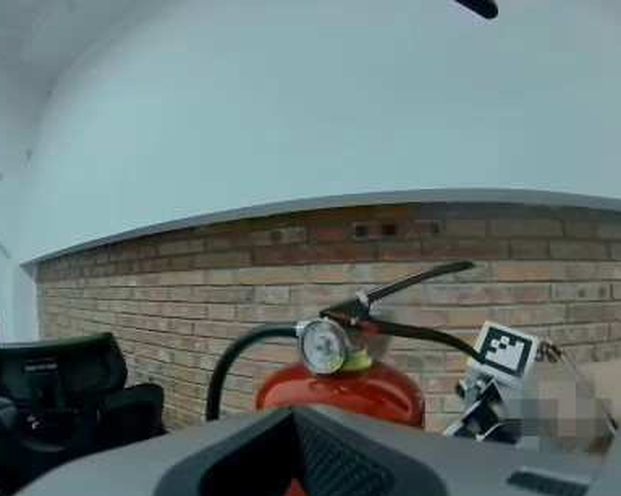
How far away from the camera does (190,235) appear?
0.823 metres

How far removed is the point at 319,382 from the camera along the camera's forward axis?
0.483 feet

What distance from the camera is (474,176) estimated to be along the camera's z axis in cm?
48.4

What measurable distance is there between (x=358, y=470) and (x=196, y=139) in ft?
2.720

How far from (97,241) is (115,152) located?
377mm

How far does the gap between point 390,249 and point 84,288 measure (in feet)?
4.837

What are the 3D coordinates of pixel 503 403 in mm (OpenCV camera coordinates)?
(196, 144, 179)

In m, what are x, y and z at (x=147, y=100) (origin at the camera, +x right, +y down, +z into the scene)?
(-0.619, -0.608, 0.795)

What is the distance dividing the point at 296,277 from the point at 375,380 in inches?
21.88

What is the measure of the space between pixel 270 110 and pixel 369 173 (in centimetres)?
32.5

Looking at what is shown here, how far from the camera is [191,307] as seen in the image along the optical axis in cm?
77.7

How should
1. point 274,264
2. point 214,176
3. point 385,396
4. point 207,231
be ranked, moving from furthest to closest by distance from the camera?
point 207,231 > point 274,264 > point 214,176 > point 385,396

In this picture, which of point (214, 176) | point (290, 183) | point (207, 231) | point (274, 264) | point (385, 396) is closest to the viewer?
point (385, 396)

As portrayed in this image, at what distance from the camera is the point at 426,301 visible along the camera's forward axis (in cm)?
60.0

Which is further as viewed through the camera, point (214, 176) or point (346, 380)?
point (214, 176)

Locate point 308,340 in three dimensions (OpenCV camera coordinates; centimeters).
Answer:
(-0.1, 6.3, 15.8)

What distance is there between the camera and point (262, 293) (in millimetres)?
716

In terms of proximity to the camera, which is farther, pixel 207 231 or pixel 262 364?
pixel 207 231

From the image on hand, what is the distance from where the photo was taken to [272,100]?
0.632 metres

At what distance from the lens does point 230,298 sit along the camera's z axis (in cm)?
74.3

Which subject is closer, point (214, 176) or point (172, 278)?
point (214, 176)

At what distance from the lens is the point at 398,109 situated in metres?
0.545

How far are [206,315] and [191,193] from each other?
0.404 meters
